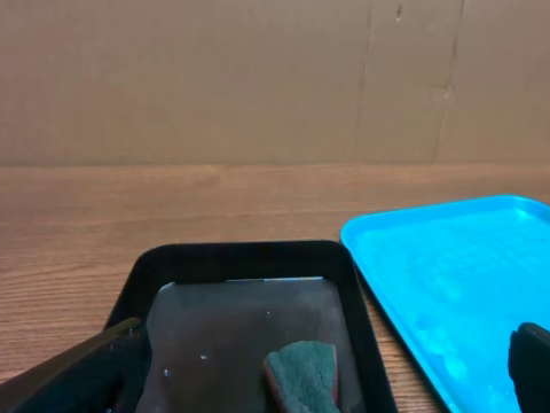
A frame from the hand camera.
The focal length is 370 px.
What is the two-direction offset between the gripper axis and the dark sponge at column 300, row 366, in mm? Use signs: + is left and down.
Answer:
20, 132
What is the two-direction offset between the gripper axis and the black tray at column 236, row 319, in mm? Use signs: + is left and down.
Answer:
80, 152
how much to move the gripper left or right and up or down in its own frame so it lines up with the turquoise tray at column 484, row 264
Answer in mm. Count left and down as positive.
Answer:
-167, 162
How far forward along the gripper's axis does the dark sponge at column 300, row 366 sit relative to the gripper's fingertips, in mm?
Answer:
105
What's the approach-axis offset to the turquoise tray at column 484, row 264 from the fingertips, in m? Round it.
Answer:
0.27
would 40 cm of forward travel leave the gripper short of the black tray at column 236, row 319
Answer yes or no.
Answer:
no
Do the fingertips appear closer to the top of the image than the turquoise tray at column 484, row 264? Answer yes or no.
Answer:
no
